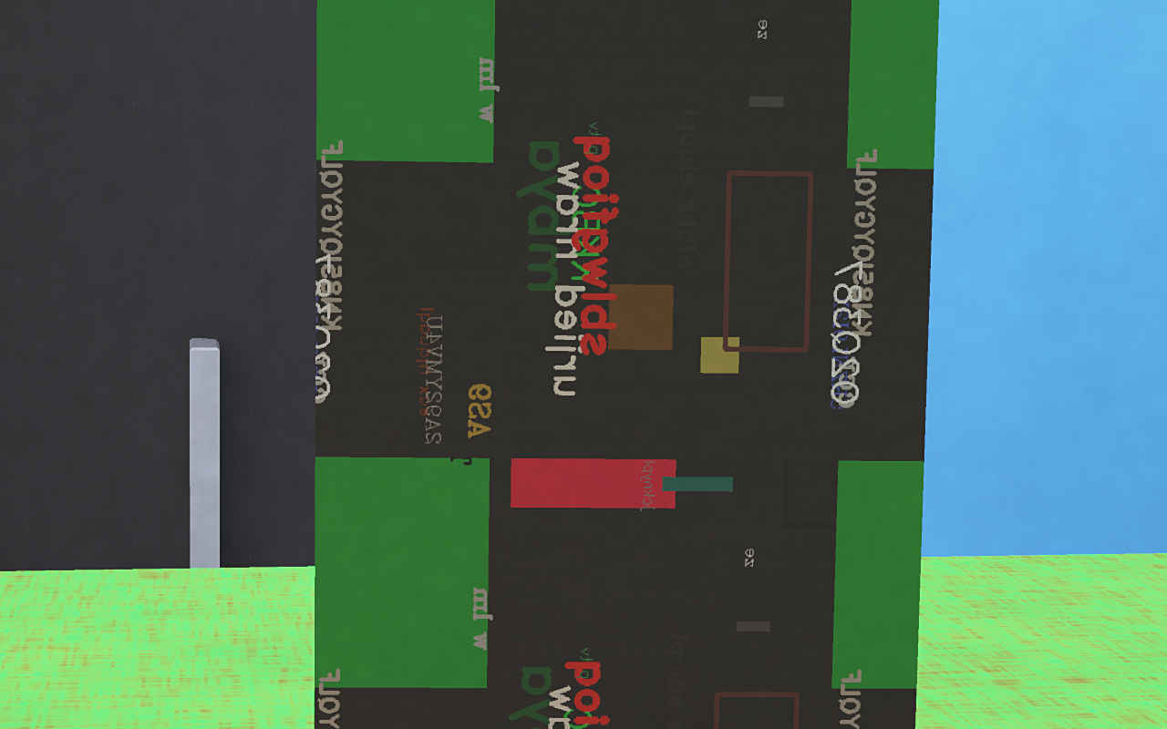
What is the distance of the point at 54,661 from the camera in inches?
23.12

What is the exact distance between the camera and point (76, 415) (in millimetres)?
3770

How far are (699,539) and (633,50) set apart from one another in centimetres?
7.4

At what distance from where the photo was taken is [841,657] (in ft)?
1.20

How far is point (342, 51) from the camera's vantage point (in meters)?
0.35

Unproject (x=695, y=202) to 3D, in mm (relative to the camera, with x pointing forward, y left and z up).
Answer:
(358, -17, 24)

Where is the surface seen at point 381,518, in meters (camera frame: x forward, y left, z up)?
(0.360, 0.030, -0.023)

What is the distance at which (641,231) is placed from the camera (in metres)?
0.36

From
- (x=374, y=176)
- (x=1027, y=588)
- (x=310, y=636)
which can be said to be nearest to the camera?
(x=374, y=176)

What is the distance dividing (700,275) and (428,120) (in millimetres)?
46

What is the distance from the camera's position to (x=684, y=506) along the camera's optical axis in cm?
36.3

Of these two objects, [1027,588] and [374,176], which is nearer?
[374,176]

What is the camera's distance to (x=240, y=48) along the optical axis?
354.2cm

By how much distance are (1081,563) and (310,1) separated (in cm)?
285.2

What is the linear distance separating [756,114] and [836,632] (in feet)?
0.26

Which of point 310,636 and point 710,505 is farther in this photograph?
point 310,636

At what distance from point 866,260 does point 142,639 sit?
308 mm

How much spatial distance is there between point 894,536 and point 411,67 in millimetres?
101

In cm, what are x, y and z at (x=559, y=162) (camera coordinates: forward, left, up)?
(35.6, 0.4, 3.0)

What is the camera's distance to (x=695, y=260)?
359 mm

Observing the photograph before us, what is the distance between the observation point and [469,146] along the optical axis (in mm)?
355

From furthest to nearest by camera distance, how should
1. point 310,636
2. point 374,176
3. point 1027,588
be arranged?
1. point 1027,588
2. point 310,636
3. point 374,176

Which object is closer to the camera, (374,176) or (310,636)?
(374,176)
